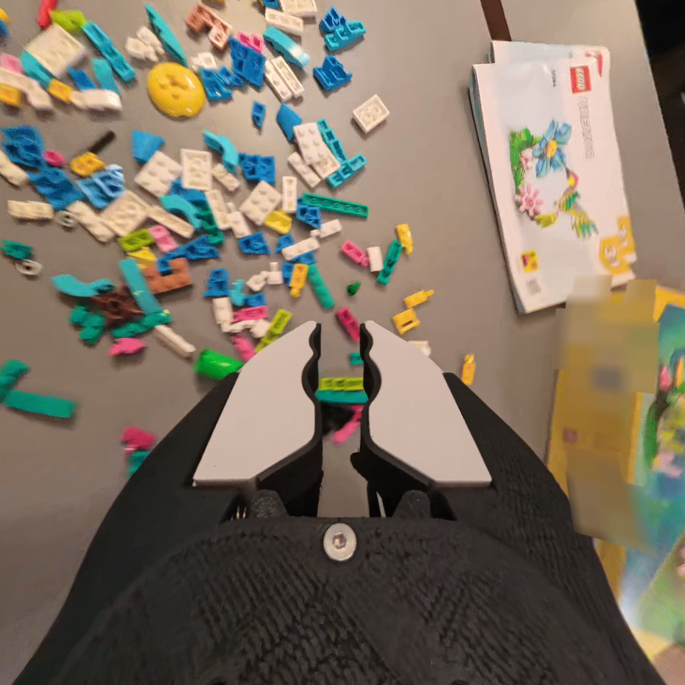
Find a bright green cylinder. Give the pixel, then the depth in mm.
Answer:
(215, 365), 171 mm

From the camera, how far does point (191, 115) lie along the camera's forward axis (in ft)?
0.595

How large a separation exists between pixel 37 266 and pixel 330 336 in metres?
0.172

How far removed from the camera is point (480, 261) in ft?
0.767

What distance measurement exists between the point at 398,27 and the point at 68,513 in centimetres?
39.5

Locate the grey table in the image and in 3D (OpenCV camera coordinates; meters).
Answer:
(437, 155), at (0.074, -0.146, 0.225)

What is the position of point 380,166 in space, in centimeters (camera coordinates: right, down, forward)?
(2.8, -13.0, 21.3)

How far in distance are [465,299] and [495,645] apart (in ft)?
0.722

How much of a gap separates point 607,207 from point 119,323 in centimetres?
39.9

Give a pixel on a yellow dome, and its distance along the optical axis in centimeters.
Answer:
(176, 89), 17.3 centimeters

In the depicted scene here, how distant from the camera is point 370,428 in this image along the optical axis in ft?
0.244

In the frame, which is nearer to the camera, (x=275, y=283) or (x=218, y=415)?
(x=218, y=415)

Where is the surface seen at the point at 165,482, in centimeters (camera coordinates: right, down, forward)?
(-3.8, 3.0, 6.2)

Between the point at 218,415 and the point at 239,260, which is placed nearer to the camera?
the point at 218,415

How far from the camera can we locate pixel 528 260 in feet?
0.788

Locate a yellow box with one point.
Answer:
(648, 445)

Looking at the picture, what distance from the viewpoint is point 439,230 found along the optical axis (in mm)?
225

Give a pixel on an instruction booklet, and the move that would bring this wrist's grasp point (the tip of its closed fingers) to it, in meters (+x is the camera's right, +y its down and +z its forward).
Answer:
[548,167], offset (0.175, -0.139, 0.101)

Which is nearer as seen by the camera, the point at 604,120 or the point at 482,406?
the point at 482,406

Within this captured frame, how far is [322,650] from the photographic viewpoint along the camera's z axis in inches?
1.52

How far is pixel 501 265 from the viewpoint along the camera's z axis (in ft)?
0.784

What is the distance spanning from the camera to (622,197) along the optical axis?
10.48 inches
